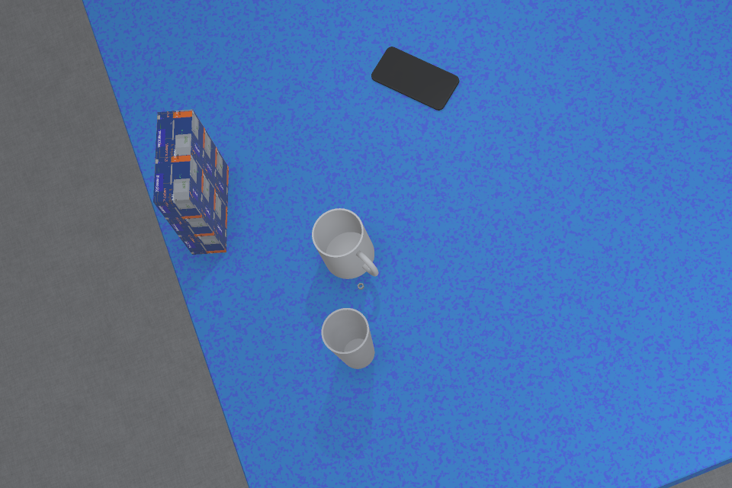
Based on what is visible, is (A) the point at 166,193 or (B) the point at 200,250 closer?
(A) the point at 166,193

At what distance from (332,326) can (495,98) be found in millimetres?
500

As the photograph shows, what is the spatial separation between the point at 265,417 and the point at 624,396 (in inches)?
22.68

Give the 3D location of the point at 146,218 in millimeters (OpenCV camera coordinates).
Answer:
(-494, -57, 4250)

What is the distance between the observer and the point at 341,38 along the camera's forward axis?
3.282 m

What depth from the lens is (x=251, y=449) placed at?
3038 millimetres

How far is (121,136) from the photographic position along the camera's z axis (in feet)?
14.231

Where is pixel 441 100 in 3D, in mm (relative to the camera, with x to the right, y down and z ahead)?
(127, -243, 3194)

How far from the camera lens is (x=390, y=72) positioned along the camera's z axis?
323.1cm

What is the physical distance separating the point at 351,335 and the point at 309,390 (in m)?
0.112

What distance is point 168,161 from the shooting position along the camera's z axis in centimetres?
299.1

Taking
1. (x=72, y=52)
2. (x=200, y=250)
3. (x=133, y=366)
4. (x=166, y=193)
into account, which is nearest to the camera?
(x=166, y=193)

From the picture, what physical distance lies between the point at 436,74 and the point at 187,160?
487 mm

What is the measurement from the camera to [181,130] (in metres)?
3.007

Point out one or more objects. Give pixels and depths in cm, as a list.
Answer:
- box (191, 182): 297.6 cm
- mug (344, 244): 313.5 cm

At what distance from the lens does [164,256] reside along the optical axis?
4.207 metres

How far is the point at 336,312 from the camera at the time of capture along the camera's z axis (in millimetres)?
2976
